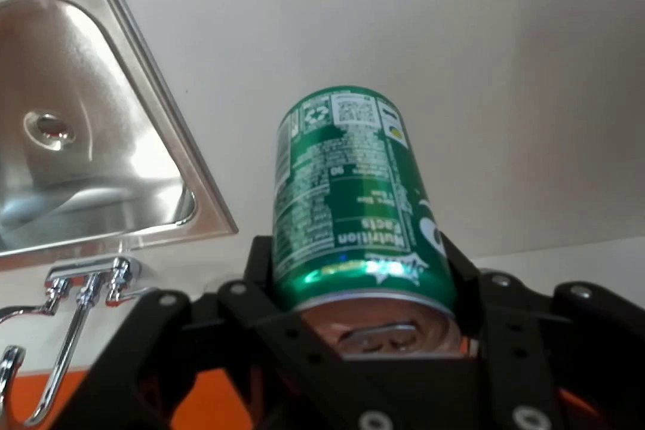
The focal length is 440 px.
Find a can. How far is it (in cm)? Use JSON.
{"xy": [362, 276], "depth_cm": 11.5}
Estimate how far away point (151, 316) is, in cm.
11.1
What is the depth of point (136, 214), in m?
0.617
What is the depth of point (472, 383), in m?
0.089
